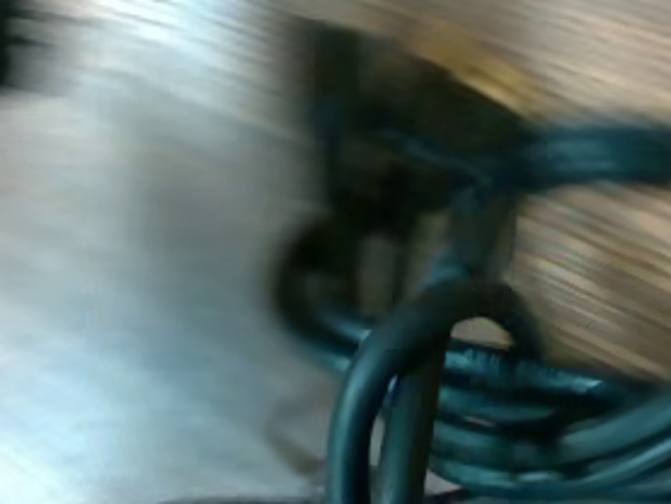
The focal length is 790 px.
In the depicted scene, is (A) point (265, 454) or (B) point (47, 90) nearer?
(A) point (265, 454)

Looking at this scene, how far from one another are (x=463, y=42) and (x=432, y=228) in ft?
0.15

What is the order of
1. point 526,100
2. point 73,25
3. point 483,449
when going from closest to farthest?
point 483,449
point 526,100
point 73,25

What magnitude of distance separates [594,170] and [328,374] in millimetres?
84

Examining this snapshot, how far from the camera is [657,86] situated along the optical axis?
168mm

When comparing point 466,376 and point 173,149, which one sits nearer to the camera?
point 466,376

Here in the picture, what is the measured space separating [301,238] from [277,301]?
0.060ft

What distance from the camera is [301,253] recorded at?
0.677 ft

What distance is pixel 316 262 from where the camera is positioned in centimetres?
20.4

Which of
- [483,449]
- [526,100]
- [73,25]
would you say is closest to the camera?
[483,449]

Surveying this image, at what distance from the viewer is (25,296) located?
9.77 inches

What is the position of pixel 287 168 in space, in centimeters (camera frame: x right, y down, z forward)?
(-1.2, -2.1, 20.7)

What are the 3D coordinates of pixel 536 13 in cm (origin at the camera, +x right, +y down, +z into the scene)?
(4.6, -5.4, 17.9)

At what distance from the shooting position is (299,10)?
0.20 m

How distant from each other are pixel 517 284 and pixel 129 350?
11.6cm

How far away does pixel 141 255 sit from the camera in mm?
229

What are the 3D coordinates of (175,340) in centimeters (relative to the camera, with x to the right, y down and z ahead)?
(-4.5, 2.5, 22.5)

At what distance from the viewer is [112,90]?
0.23 m

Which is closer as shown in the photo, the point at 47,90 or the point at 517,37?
the point at 517,37

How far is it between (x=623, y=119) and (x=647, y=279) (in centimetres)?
3.6

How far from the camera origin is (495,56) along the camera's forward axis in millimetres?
183

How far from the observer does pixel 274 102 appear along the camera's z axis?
20.8 cm
